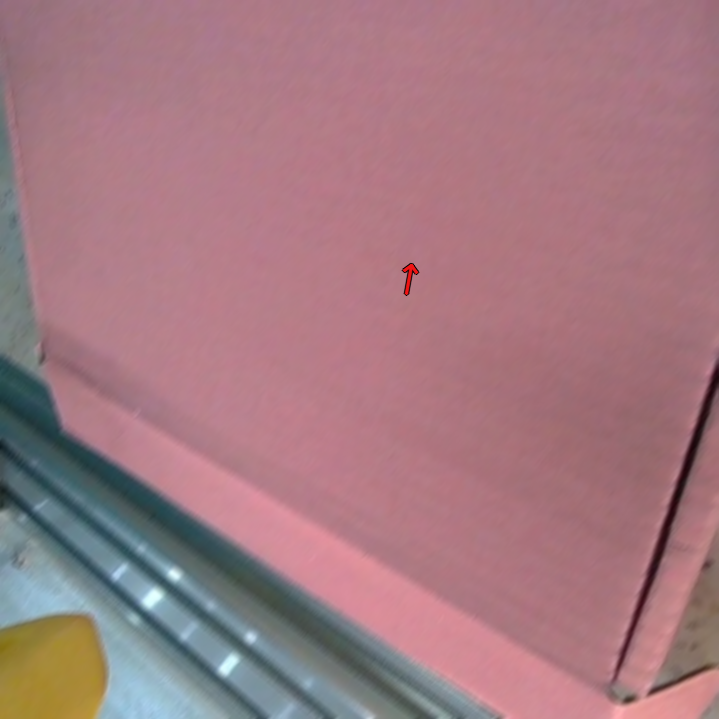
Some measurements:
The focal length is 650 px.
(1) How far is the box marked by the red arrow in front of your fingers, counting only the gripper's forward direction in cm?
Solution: About 4.4 cm.
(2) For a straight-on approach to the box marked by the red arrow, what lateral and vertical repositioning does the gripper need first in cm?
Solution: Left 0.2 cm, up 4.4 cm.
